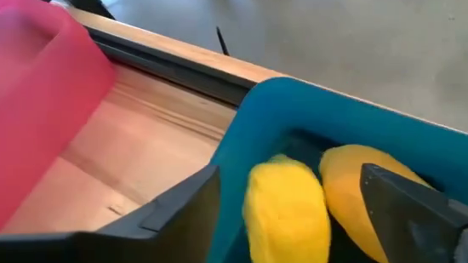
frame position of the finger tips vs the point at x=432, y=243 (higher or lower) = higher
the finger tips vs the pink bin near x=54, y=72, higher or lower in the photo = lower
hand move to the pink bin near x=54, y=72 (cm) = 17 left, 2 up and 10 forward
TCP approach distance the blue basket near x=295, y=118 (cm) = 6
